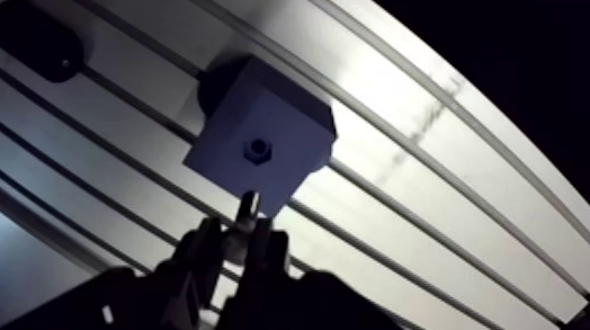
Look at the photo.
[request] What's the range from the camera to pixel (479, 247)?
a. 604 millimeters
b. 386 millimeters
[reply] b. 386 millimeters
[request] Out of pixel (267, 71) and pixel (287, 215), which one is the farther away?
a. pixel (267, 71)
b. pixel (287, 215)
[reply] b. pixel (287, 215)
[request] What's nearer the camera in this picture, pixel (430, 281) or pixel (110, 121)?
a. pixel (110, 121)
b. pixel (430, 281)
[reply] a. pixel (110, 121)
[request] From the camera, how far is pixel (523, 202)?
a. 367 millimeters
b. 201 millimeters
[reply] a. 367 millimeters
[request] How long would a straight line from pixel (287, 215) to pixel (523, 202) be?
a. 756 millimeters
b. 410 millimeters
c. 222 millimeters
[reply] c. 222 millimeters
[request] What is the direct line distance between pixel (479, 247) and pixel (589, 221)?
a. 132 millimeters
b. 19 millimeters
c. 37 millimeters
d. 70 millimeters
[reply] a. 132 millimeters
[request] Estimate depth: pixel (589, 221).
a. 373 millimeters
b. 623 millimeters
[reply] a. 373 millimeters
